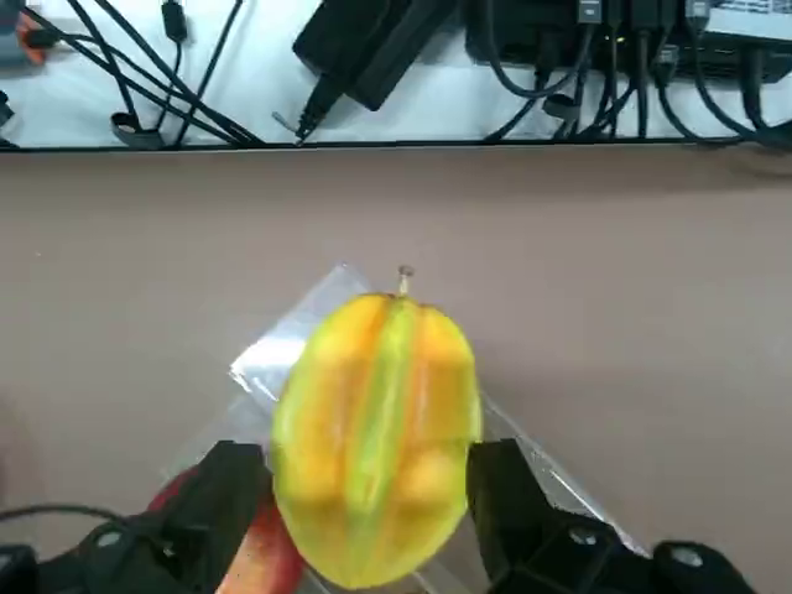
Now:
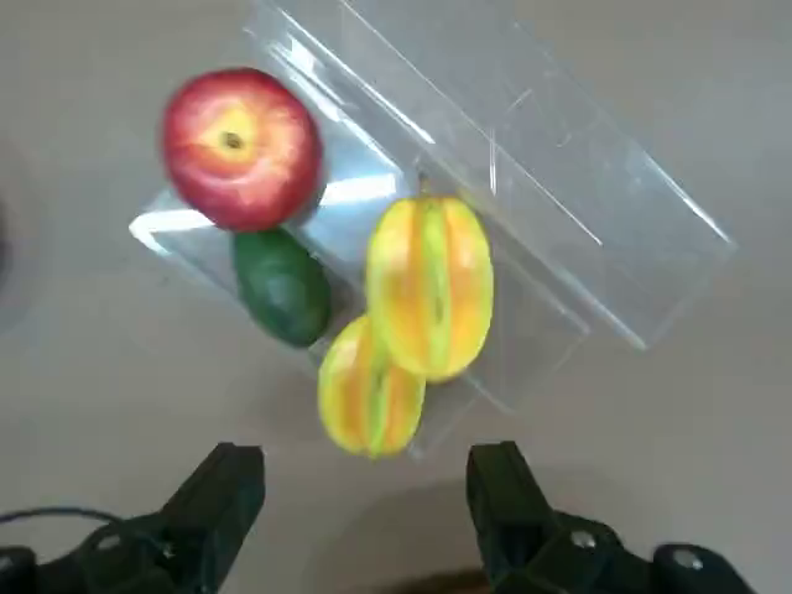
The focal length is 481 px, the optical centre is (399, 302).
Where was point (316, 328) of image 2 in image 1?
out of view
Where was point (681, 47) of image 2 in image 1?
[723, 368]
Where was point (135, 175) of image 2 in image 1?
[139, 465]
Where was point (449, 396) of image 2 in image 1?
out of view
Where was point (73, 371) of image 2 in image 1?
out of view
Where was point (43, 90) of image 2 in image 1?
[72, 378]
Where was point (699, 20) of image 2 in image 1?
[740, 342]
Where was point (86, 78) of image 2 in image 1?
[113, 369]
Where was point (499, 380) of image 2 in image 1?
out of view
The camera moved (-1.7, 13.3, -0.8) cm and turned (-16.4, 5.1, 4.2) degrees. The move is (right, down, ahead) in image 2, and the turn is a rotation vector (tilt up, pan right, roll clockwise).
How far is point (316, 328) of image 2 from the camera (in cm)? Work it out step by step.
In image 1: out of view, so can't triangulate
Depth ≈ 32.3 cm
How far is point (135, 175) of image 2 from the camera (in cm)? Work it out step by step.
In image 1: (139, 465)
Lens distortion: small
With the camera's turn undone = (139, 465) rotated by (16.4, -5.1, -4.2) degrees = (106, 346)
Shift in y = 346 - 175 = 171 px
Pixels from centre = 346 - 302 = 44 px
Depth = (focal length · move down - pixels from centre · move ahead) / shift = (481 · 13.3 - 44 · (-0.8)) / 171 = (6397.3 - (-35.2)) / 171 = 6432.5 / 171 = 37.6 cm
